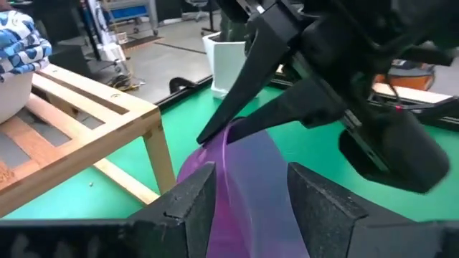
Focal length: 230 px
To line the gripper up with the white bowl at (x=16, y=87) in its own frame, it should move 18.1 centimetres left and 2.6 centimetres up.
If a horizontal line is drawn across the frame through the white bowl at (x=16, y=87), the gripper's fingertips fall below it.
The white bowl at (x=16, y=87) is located 20.3 centimetres from the end effector's fingertips.
